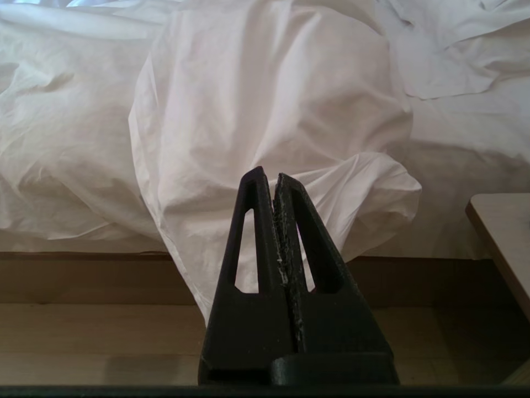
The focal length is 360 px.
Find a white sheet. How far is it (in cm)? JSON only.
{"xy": [266, 90], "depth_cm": 36.8}
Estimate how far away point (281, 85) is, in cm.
36.3
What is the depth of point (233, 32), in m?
0.399
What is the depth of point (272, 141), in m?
0.343
